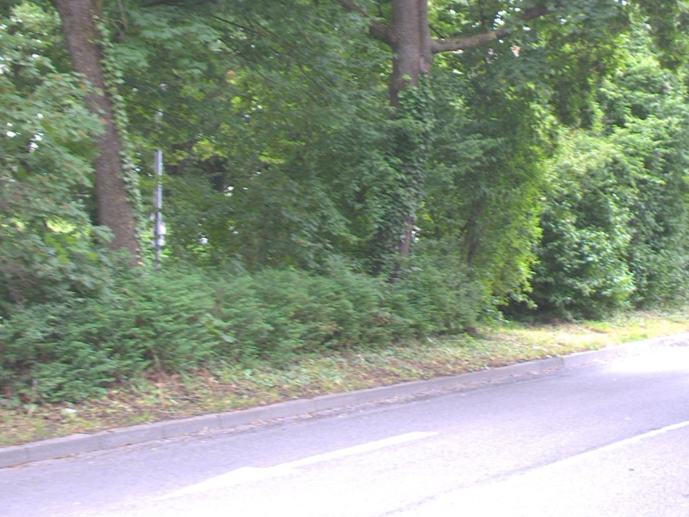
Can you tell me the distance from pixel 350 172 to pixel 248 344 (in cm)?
602

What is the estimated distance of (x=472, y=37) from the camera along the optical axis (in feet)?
93.4

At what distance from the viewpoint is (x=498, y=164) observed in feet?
86.2

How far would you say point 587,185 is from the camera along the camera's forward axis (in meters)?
32.2

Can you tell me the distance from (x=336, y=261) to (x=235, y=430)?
5.98 meters

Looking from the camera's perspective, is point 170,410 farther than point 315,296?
No

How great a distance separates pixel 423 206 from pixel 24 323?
9.79m

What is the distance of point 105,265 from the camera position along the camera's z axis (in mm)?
16616

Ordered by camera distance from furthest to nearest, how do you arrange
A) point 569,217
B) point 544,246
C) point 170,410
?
point 569,217 > point 544,246 > point 170,410

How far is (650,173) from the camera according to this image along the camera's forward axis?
1312 inches

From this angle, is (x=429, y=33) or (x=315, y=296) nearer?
(x=315, y=296)

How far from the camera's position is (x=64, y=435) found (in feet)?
47.5

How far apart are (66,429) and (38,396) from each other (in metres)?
0.93

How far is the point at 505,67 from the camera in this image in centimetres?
2688

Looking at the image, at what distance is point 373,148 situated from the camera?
80.4 ft

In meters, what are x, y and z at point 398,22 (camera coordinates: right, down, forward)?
(0.70, -2.98, 24.71)

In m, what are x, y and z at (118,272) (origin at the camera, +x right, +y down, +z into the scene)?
(-1.93, 0.12, 16.65)

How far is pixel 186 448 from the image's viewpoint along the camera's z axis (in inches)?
593

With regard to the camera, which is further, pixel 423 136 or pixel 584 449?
pixel 423 136

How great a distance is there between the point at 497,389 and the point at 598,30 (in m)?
8.40

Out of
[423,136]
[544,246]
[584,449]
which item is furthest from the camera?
[544,246]

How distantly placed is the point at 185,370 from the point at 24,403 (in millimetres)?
2568

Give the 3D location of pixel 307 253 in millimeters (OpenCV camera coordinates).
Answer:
(-426, -61, 22521)
